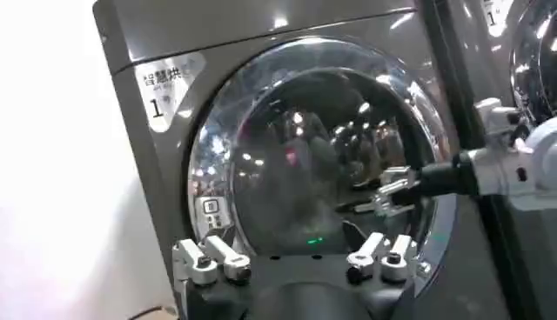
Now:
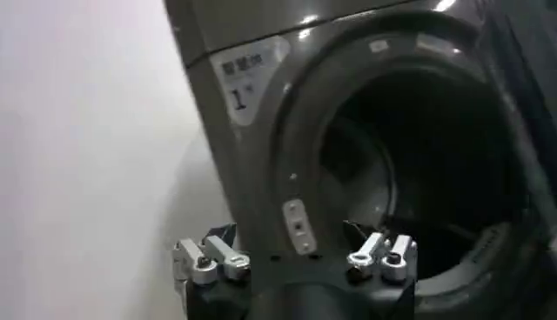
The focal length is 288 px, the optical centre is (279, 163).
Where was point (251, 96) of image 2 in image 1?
[167, 105]
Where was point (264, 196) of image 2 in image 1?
[176, 194]
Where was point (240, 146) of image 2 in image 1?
[156, 150]
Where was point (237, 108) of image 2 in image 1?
[155, 115]
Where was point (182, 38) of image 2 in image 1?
[109, 49]
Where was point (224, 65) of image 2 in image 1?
[145, 76]
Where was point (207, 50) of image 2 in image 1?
[131, 61]
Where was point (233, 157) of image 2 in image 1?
[150, 159]
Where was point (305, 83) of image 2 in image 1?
[217, 97]
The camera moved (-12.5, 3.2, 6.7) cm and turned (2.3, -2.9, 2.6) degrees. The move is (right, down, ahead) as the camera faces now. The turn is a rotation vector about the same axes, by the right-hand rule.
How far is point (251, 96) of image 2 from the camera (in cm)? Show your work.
In image 1: (167, 105)
Lens distortion: small
Corrected for the turn = (167, 105) rotated by (-2.3, 2.9, -2.6) degrees = (182, 123)
Parallax in x = 182 − 251 = -69 px
Pixels from centre = 182 − 279 = -97 px
Depth = (focal length × move right − pixels from centre × move ahead) ÷ parallax = (288 × (-12.5) − (-97) × 6.7) ÷ (-69) = (-3600 − (-649.9)) ÷ (-69) = -2950.1 ÷ (-69) = 42.8 cm
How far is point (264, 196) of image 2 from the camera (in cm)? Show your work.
In image 1: (176, 194)
Lens distortion: small
Corrected for the turn = (176, 194) rotated by (-2.3, 2.9, -2.6) degrees = (193, 209)
Parallax in x = 193 − 264 = -71 px
Pixels from centre = 193 − 279 = -86 px
Depth = (focal length × move right − pixels from centre × move ahead) ÷ parallax = (288 × (-12.5) − (-86) × 6.7) ÷ (-71) = (-3600 − (-576.2)) ÷ (-71) = -3023.8 ÷ (-71) = 42.6 cm
